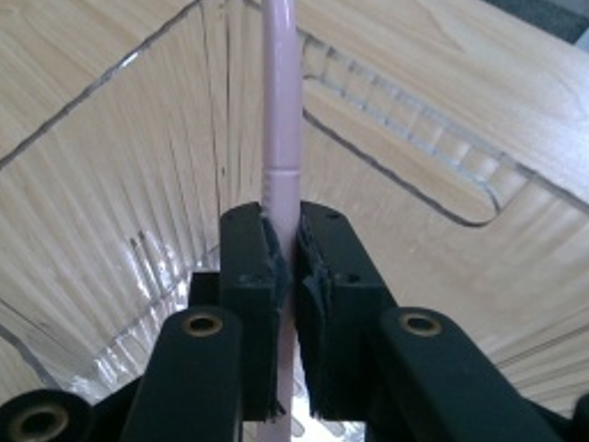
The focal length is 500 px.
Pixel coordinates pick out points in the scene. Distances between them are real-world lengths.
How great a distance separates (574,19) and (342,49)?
4.033ft

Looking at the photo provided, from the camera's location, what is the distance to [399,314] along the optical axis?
2.97 inches

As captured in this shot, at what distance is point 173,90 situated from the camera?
0.127 m

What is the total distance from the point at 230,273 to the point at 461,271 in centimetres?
7.7

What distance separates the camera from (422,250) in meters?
0.141

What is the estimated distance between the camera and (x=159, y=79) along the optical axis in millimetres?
120

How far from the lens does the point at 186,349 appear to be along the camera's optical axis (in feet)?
0.211

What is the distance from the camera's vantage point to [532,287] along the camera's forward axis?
115mm

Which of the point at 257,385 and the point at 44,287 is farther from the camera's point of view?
the point at 44,287

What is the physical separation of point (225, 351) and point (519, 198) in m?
0.068

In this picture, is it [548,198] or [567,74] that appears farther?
[567,74]

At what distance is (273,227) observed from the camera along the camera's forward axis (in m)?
0.093

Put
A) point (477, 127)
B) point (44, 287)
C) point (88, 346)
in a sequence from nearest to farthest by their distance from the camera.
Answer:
point (44, 287), point (88, 346), point (477, 127)

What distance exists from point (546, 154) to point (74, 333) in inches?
8.86

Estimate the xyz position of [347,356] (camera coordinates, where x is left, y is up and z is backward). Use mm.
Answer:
(-8, -21, -80)

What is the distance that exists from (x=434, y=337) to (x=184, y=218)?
12.1cm

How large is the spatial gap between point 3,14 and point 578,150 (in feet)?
1.042

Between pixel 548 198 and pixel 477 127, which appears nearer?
pixel 548 198

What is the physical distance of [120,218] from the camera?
5.57 inches

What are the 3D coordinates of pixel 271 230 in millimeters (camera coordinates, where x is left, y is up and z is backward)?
(5, -2, -92)

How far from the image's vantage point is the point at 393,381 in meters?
0.068

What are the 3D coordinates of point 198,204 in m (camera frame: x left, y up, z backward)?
(0.035, 0.006, -0.179)

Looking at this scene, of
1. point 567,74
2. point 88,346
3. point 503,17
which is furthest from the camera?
point 503,17
